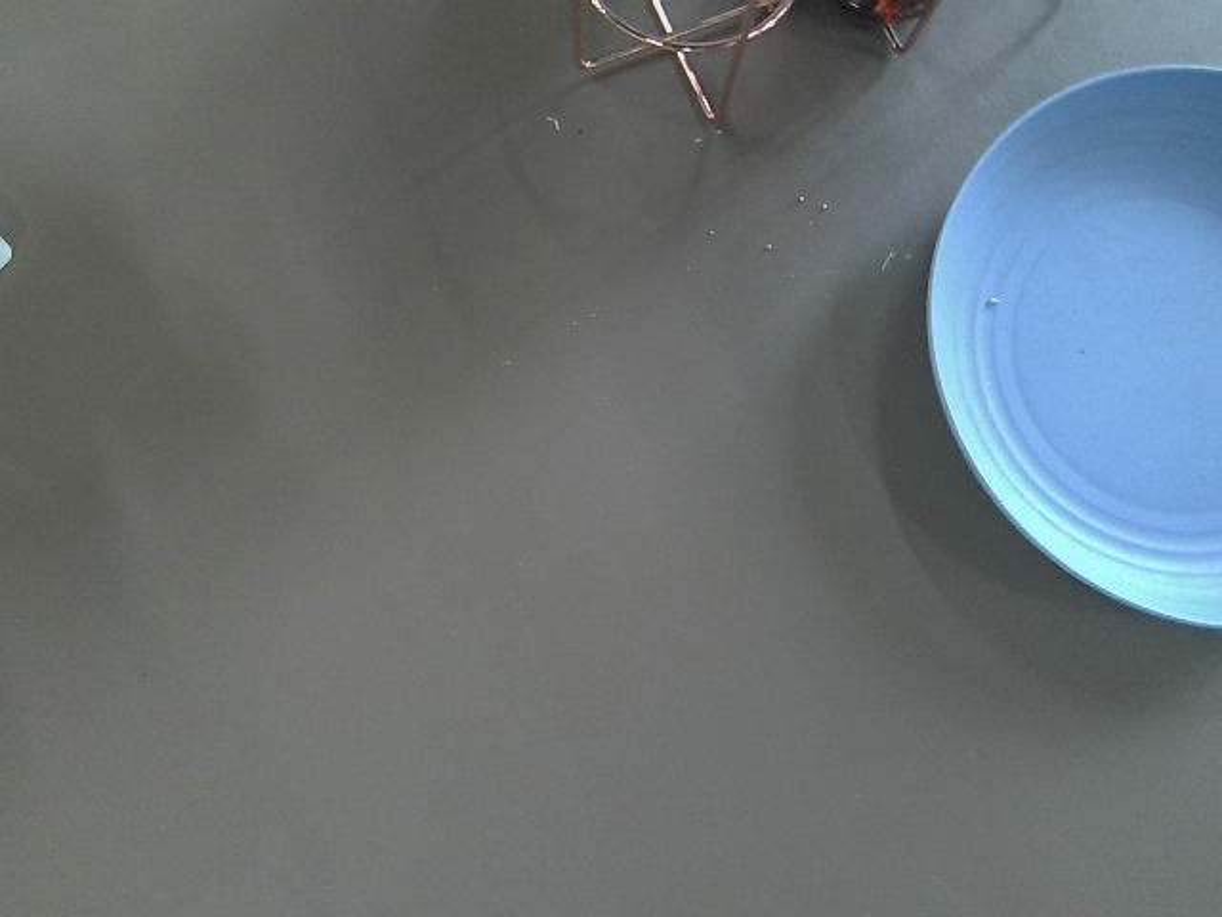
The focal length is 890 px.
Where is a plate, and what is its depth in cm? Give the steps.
Pixel: (1075, 281)
Opposite edges: (1075, 86), (1075, 574)
Span in the image = 574 - 86 = 488 px
True span: about 19.5 cm
Distance = focal length * true span / span in the image = 890 * 19.5 / 488 = 35.6 cm
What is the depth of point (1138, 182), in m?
0.376
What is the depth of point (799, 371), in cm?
36.5
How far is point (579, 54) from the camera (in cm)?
38.1
